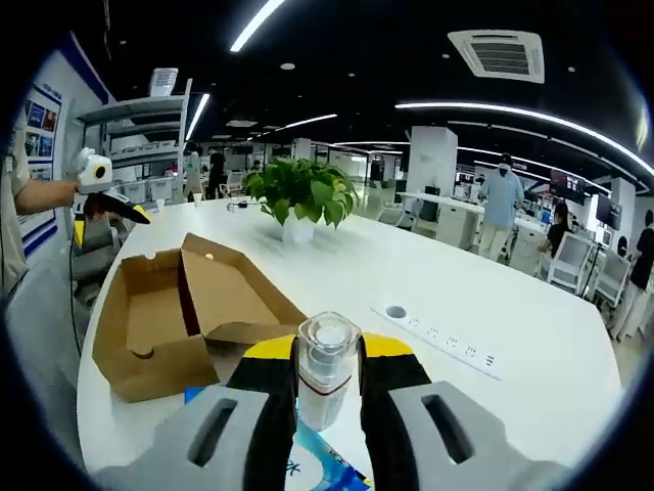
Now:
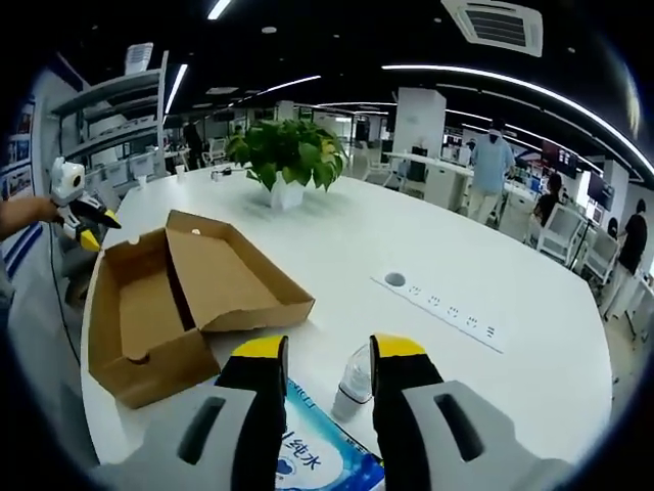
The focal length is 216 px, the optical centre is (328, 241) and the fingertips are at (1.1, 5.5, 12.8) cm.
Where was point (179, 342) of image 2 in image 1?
[183, 344]
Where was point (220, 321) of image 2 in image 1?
[223, 330]
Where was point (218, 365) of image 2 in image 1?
[215, 372]
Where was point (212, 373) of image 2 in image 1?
[209, 380]
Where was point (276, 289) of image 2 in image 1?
[278, 312]
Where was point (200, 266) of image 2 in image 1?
[211, 285]
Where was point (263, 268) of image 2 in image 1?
[268, 293]
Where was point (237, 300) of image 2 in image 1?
[241, 315]
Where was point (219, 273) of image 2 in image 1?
[227, 293]
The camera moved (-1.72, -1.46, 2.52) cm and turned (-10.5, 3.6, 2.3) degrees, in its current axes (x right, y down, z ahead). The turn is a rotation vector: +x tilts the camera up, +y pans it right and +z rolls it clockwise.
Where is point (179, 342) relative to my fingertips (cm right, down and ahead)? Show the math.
Same point in image 1: (183, 344)
Lens distortion: too large to triangulate
Estimated depth ≈ 15.3 cm
Right of the camera ≈ -14.2 cm
Down from the camera ≈ 9.6 cm
From the fingertips = (right, down, depth) − fingertips = (-14.2, 9.6, 15.3) − (1.1, 5.5, 12.8) = (-15.3, 4.1, 2.5) cm
Between the fingers? no
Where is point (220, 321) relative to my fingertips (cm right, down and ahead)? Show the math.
Same point in image 1: (223, 330)
Lens distortion: too large to triangulate
Estimated depth ≈ 17.2 cm
Right of the camera ≈ -10.0 cm
Down from the camera ≈ 7.4 cm
From the fingertips = (right, down, depth) − fingertips = (-10.0, 7.4, 17.2) − (1.1, 5.5, 12.8) = (-11.1, 1.9, 4.4) cm
Between the fingers? no
